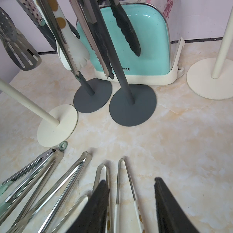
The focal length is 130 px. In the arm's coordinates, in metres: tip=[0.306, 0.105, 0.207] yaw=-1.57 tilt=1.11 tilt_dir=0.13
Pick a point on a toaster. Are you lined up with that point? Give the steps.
Toaster: at (150, 46)
Going straight down, the gripper lands at: (157, 204)
Error right in the image ≈ 0.027 m (measured parallel to the ground, though from here the point appears left of the landing spot)
Error up in the image ≈ 0.267 m
Image right, in the arm's axes = (cos(yaw), sin(yaw)) = (cos(-1.57), sin(-1.57)) = (0.001, -1.000)
Image up, in the arm's axes = (-sin(yaw), cos(yaw)) = (1.000, 0.001)
Move = error right × image right + error up × image up = 0.027 × (0.001, -1.000) + 0.267 × (1.000, 0.001) = (0.267, -0.027) m
New position = tip + move = (0.306, 0.105) + (0.267, -0.027) = (0.573, 0.078) m
Distance to move = √(0.267² + (-0.027)²) = 0.268 m
Lined up (within 0.02 m)? 0.268 ≥ 0.02, so no
